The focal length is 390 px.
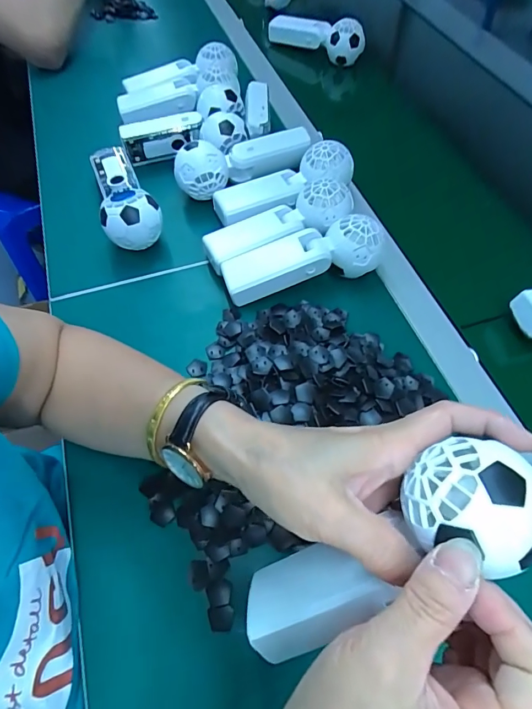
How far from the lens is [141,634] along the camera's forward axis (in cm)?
27.2

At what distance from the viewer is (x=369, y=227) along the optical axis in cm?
39.2

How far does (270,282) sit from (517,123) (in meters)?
0.699

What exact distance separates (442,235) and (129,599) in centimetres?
91.9

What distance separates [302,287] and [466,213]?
25.28 inches

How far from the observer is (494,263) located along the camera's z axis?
0.911 meters

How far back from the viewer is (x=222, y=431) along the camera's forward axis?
0.215 m

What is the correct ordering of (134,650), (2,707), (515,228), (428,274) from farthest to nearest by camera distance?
1. (428,274)
2. (515,228)
3. (134,650)
4. (2,707)

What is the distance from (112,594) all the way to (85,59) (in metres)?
0.880

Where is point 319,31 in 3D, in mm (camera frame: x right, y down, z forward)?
(96, -580, 705)

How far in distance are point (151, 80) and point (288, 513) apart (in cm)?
64.6

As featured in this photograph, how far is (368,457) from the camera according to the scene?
186 millimetres

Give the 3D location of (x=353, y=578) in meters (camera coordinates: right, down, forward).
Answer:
(0.044, 0.114, 0.200)

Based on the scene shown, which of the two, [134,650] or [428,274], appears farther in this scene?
[428,274]

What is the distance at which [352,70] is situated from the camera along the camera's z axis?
69.1cm

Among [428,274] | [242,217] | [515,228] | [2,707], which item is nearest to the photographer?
[2,707]

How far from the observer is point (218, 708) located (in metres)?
0.253

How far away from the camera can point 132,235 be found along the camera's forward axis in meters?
0.416

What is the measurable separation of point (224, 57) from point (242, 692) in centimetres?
75.7

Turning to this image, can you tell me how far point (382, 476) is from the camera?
0.620 ft

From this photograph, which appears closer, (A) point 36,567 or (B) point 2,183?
(A) point 36,567

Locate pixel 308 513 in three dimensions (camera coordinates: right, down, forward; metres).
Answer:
(0.019, 0.071, 0.176)

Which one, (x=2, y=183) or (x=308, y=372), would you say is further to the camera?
(x=2, y=183)
